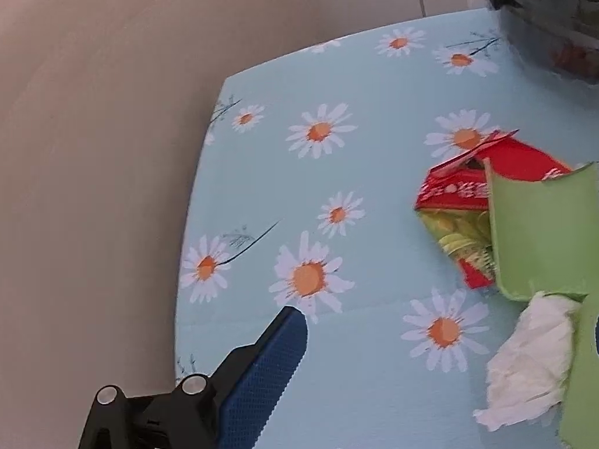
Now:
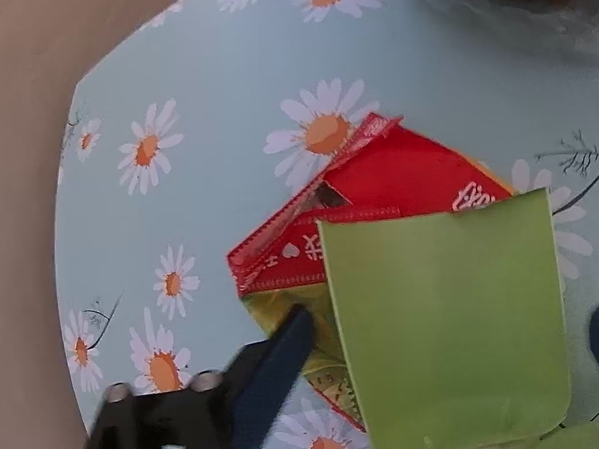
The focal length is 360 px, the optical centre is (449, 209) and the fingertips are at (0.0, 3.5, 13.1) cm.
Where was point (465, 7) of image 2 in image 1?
[548, 78]
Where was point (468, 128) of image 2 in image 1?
[550, 144]
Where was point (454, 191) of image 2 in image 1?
[544, 172]
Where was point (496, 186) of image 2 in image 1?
[567, 171]
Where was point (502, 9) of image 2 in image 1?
[572, 80]
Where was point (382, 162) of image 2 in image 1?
[503, 153]
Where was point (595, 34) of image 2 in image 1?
out of view
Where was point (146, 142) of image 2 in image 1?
[318, 126]
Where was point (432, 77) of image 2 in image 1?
[529, 115]
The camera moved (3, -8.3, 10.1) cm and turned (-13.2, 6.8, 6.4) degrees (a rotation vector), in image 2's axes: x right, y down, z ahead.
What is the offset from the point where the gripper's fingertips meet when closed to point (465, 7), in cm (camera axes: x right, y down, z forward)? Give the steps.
Match in image 1: (548, 78)
Lens distortion: too large to triangulate
Depth: about 17.0 cm
Right of the camera: about 0.8 cm
Down from the camera: about -10.7 cm
Offset = (right, down, depth) - fingertips = (0.8, -10.7, 17.0) - (0.0, 3.5, 13.1) = (0.8, -14.2, 3.9) cm
Would closing now pinch that exact spot? no
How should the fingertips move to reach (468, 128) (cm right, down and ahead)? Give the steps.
Match in image 1: (550, 144)
Lens distortion: small
With the camera's turn undone = (550, 144) rotated by (13.2, -6.8, -6.4) degrees = (498, 47)
Parallax in y = 47 - 128 = -81 px
Pixels from centre = 47 - 209 = -162 px
Depth = (focal length * move down - pixels from centre * move ahead) / parallax = (360 * (-8.3) - (-162) * 10.1) / (-81) = (-2988 - (-1636.2)) / (-81) = -1351.8 / (-81) = 16.7 cm
Right of the camera = (x - centre x) * depth / focal length = (468 - 449) * 16.7 / 360 = 0.9 cm
Down from the camera = (y - centre y) * depth / focal length = (128 - 209) * 16.7 / 360 = -3.8 cm
Offset = (right, down, depth) - fingertips = (0.9, -3.8, 16.7) - (0.0, 3.5, 13.1) = (0.9, -7.3, 3.6) cm
Would closing now pinch that exact spot? no
